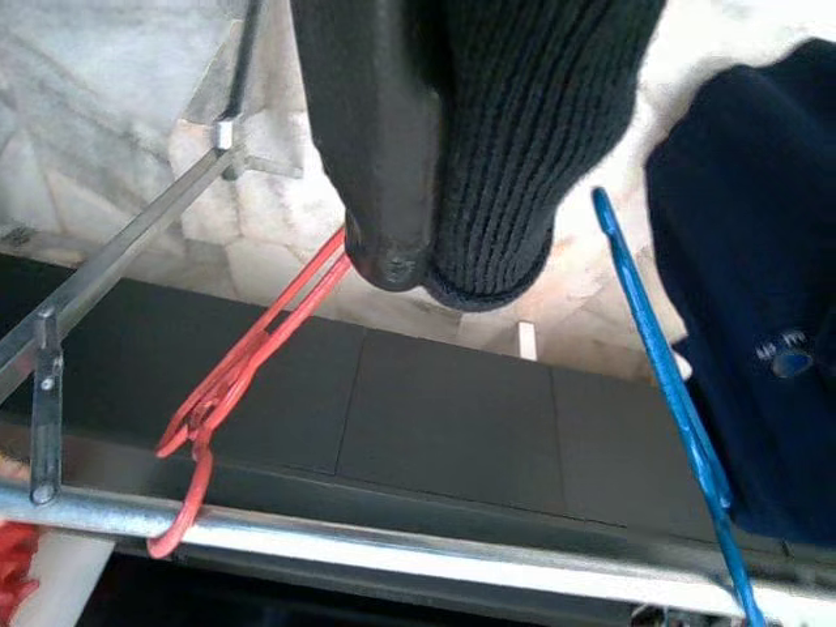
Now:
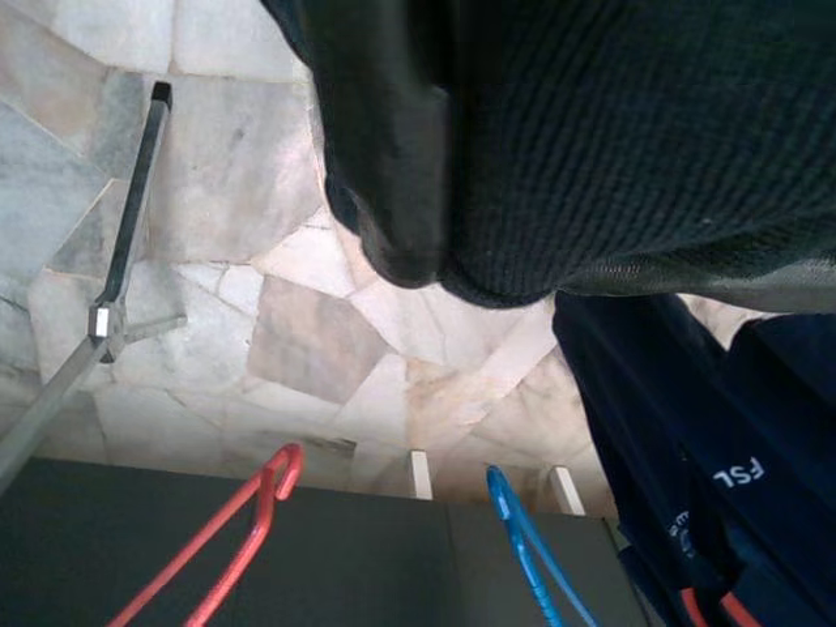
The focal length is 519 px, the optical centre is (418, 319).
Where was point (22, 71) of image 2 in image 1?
out of view
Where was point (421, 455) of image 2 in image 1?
[528, 326]
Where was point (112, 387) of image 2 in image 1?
[240, 241]
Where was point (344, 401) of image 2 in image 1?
hidden
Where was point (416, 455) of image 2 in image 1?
[523, 326]
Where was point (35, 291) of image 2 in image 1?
[174, 143]
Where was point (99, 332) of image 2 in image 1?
[222, 145]
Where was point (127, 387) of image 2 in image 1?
[253, 242]
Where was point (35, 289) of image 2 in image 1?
[174, 141]
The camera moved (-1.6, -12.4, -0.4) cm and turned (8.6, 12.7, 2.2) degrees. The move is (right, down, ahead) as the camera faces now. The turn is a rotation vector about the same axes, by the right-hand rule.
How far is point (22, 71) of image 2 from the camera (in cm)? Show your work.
Match in image 1: out of view, so can't triangulate
Estimated depth ≈ 72.4 cm
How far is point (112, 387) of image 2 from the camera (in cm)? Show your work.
Match in image 1: (240, 241)
Lens distortion: small
With the camera's turn undone = (240, 241) rotated by (-8.6, -12.7, -2.2) degrees = (99, 325)
Shift in y = 325 − 387 = -62 px
Pixels from centre = 325 − 319 = 6 px
Depth = (focal length × move down − pixels from centre × move ahead) / shift = (519 × (-12.4) − 6 × (-0.4)) / (-62) = (-6435.6 − (-2.4)) / (-62) = -6433.2 / (-62) = 103.8 cm
